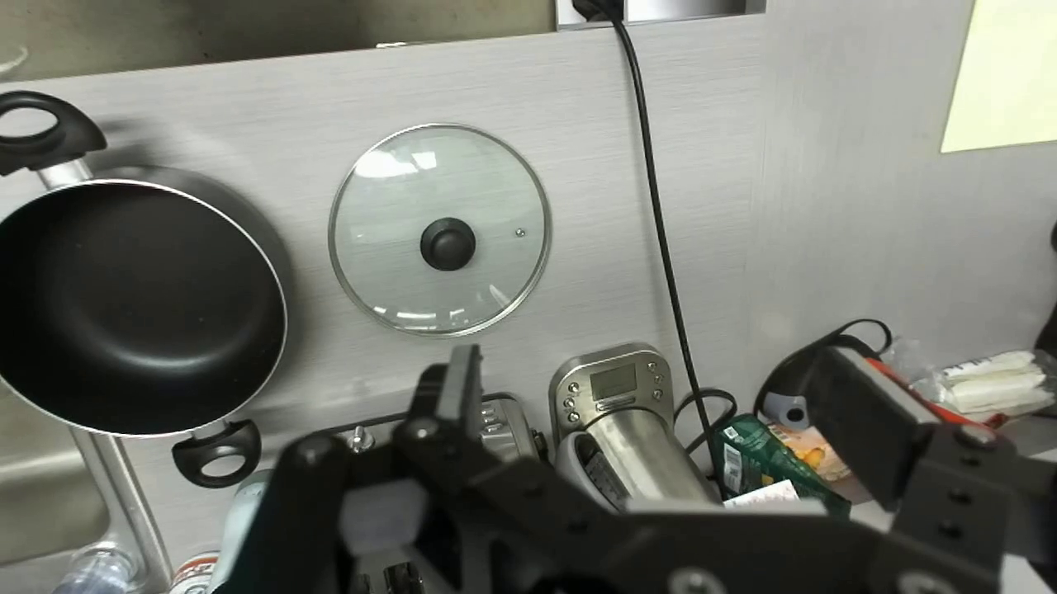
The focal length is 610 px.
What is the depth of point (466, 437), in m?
0.115
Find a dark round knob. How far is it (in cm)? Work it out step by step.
Pixel: (449, 242)
Opposite edges: (420, 243), (475, 243)
Size in pixels = 475 - 420 = 55 px
True size: about 5.9 cm
Depth = focal length * true size / size in pixels = 610 * 5.9 / 55 = 65.4 cm
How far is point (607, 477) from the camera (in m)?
0.717
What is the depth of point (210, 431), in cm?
60.6
